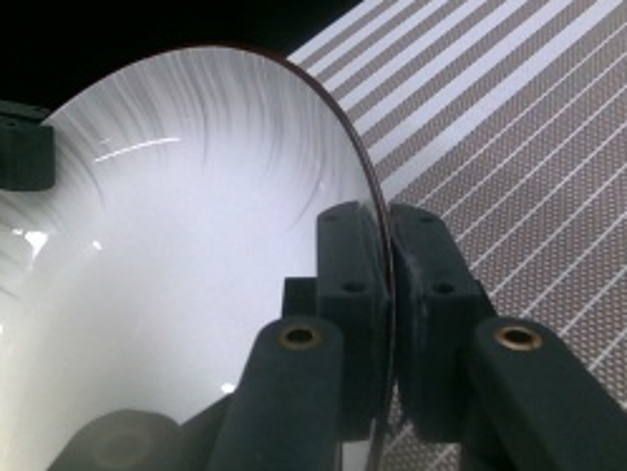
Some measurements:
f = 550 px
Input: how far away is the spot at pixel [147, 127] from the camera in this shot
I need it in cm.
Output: 18.0
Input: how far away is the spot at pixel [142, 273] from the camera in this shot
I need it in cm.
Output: 17.5
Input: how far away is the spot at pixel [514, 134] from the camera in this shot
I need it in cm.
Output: 22.7
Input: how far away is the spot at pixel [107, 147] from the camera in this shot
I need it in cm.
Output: 18.6
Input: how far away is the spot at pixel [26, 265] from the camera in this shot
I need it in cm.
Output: 18.9
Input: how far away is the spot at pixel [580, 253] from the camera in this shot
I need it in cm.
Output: 18.1
